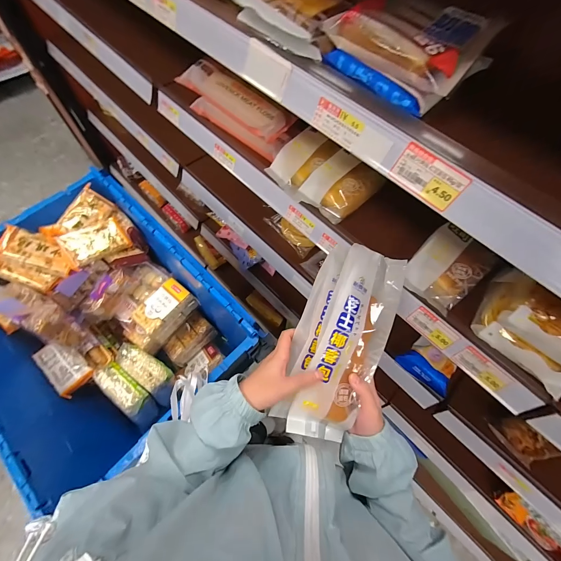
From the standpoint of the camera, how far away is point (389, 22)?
0.255 metres

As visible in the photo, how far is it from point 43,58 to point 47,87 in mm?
130

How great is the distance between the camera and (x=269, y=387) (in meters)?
0.322

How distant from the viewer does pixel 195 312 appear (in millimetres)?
767

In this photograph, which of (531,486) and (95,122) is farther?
(95,122)

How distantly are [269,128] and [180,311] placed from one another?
0.462 m

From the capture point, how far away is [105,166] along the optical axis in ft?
5.264

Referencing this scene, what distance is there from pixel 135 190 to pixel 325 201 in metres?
1.562

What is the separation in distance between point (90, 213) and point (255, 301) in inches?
28.66

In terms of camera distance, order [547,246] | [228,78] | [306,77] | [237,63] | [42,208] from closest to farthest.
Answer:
1. [547,246]
2. [306,77]
3. [237,63]
4. [228,78]
5. [42,208]

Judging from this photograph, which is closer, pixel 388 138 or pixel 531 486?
pixel 388 138

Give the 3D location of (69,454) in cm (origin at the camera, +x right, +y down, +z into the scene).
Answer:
(-43.2, 35.5, 54.8)

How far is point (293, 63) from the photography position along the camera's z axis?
0.997ft

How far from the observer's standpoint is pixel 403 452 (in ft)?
1.080

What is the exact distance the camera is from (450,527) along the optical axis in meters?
1.076

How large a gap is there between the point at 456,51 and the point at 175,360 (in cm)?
77.9

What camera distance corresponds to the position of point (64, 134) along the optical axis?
2.083m

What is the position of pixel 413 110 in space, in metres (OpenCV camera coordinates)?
(0.132, -0.169, 0.263)

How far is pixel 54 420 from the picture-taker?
0.533 metres

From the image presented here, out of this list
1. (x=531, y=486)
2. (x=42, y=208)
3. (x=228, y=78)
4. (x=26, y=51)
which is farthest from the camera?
(x=26, y=51)

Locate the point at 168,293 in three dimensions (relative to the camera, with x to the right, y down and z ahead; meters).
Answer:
(-0.276, 0.032, 0.657)

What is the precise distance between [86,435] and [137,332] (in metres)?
0.235

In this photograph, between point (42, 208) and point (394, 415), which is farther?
point (394, 415)
